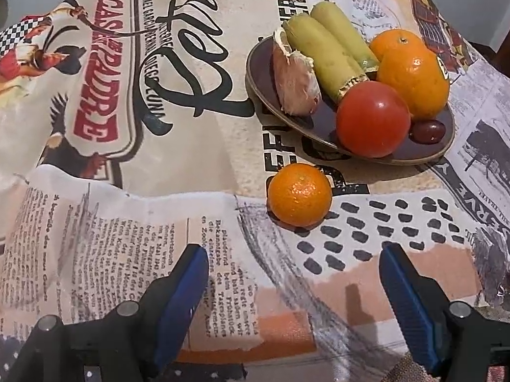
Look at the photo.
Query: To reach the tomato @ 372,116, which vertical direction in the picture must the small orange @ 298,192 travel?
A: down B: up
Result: B
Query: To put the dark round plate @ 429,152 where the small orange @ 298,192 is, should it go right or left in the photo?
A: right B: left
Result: B
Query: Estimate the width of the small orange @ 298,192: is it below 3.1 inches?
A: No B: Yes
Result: B
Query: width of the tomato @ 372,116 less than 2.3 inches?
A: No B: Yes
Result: B
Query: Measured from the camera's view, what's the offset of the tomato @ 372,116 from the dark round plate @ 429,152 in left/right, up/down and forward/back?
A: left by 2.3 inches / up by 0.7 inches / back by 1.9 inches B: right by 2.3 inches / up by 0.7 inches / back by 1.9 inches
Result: A
